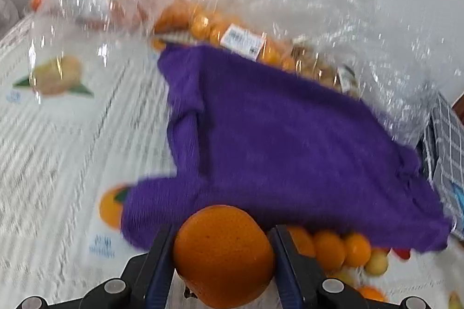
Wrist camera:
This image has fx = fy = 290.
Measure the width of the orange located at (x=223, y=255) from the image. Use centimeters. Return JSON.
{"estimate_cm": 3.5}
How far does the orange located at (x=223, y=255) lie from the point of view of this shot? Use centimeters. Return JSON.
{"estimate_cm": 9.6}
From the camera, how far is the purple towel? Use centimeters. Return JSON.
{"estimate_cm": 29.1}
